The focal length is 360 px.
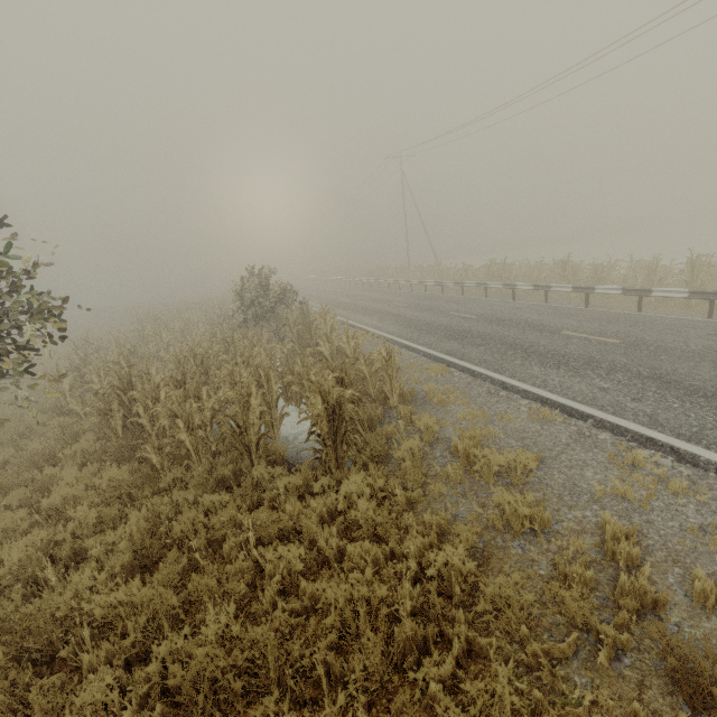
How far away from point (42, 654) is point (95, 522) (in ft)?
6.27

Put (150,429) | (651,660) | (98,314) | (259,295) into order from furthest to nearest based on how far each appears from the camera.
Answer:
(98,314), (259,295), (150,429), (651,660)

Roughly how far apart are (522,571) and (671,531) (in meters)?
1.83

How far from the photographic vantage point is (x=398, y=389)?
8188 mm

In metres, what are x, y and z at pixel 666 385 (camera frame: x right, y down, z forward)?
(5.92, 0.53, 6.90)

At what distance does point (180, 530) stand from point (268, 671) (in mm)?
2633

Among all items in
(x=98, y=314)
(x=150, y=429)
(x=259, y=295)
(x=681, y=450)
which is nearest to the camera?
(x=681, y=450)

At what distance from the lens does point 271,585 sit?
3990 millimetres

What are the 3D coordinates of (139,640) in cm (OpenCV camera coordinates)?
(-222, 285, 363)

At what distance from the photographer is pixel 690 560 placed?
12.3 ft

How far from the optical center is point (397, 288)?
30.5 m

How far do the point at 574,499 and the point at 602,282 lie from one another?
15721 mm

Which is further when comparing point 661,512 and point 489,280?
point 489,280

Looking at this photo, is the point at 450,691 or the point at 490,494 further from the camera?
the point at 490,494

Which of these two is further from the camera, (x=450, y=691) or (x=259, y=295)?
(x=259, y=295)

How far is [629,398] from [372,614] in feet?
19.8

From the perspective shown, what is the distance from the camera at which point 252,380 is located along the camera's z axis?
769 centimetres

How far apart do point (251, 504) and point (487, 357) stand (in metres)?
7.24

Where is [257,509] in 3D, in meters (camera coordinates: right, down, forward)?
(-1.66, 2.46, 5.86)

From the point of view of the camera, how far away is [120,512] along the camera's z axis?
18.9 feet
